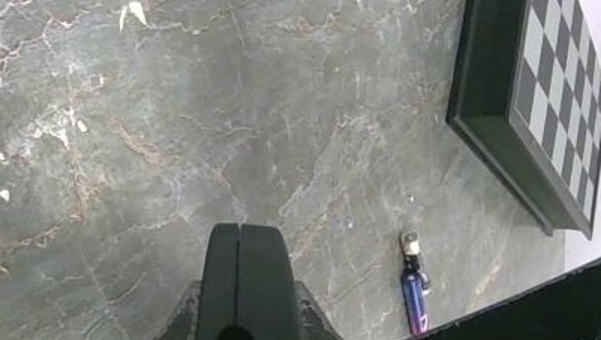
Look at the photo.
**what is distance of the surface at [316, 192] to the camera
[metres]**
0.295

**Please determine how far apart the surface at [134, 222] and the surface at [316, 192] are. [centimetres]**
11.0

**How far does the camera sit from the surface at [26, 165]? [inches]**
6.8

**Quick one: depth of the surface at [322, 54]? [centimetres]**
29.6

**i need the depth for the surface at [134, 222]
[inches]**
8.0

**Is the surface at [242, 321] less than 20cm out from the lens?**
yes

